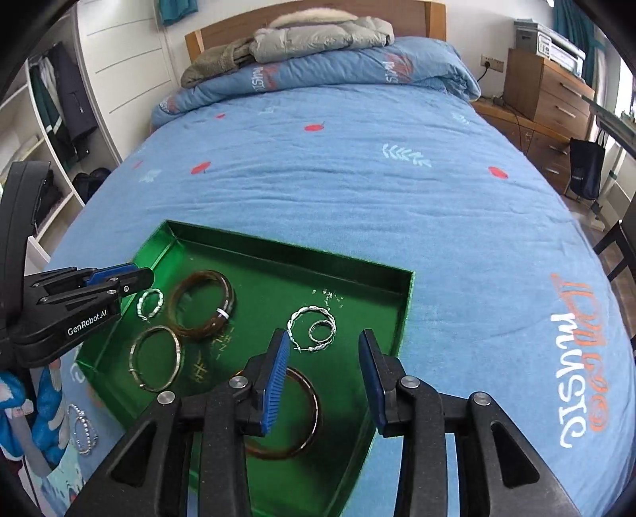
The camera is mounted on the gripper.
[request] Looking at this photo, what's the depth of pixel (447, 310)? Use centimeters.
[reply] Pixel (447, 310) sits about 19.9 centimeters away.
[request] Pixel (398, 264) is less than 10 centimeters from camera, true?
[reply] no
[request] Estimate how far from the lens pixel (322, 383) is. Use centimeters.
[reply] The depth is 17.2 centimeters.
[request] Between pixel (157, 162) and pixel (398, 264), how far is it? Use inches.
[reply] About 26.0 inches apart.
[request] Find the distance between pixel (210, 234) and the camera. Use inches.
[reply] I'd estimate 9.8 inches.
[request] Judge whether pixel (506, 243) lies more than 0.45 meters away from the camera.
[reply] no
